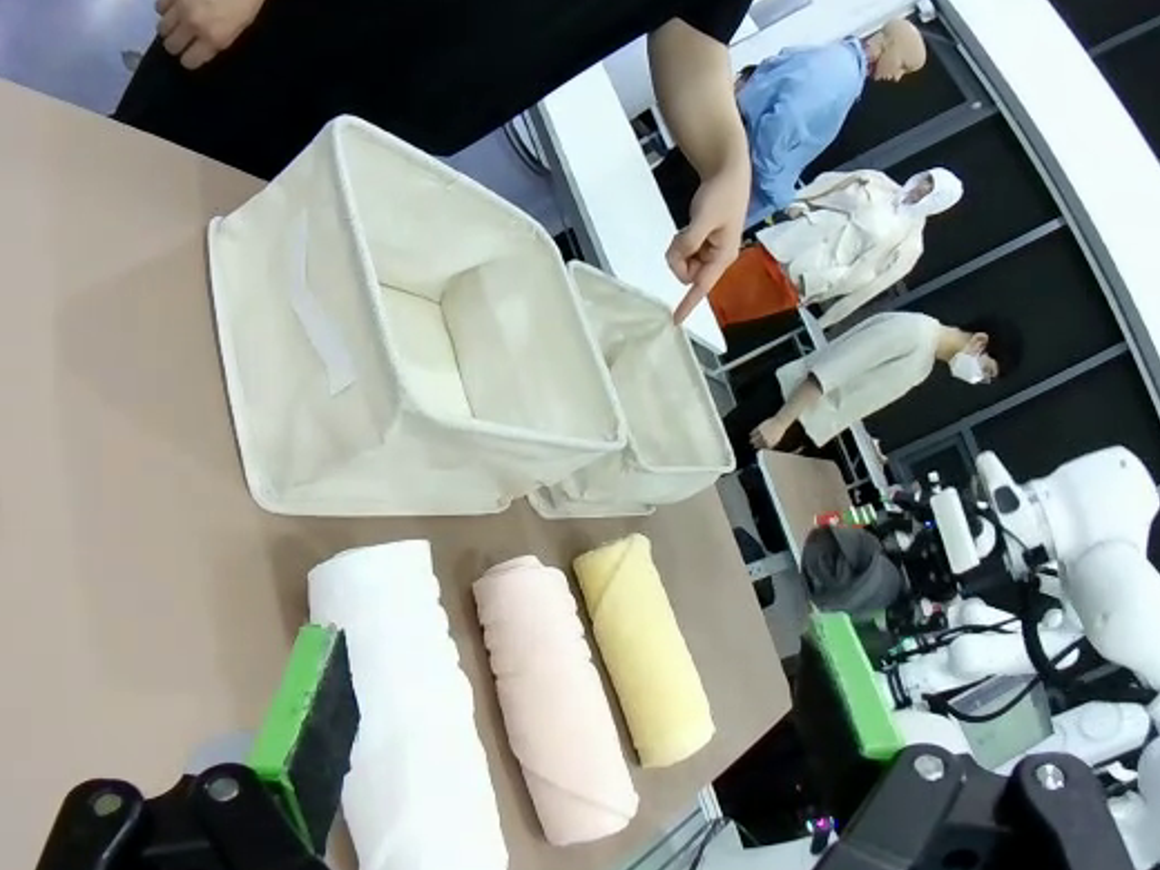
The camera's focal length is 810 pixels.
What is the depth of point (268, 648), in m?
0.42
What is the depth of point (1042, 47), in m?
3.23
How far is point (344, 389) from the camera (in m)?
0.45
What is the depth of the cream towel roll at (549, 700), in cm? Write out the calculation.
True size ≈ 7.3 cm
Edges: (505, 715), (601, 684)
Apparent size = sqrt((601 - 505)^2 + (715 - 684)^2) = 101 px
Distance = focal length * true size / apparent size = 810 * 7.3 / 101 = 58.5 cm
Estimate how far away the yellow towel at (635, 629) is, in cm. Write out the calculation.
True size ≈ 20.7 cm
Edges: (605, 547), (684, 759)
Apparent size = sqrt((684 - 605)^2 + (759 - 547)^2) = 226 px
Distance = focal length * true size / apparent size = 810 * 20.7 / 226 = 74.2 cm
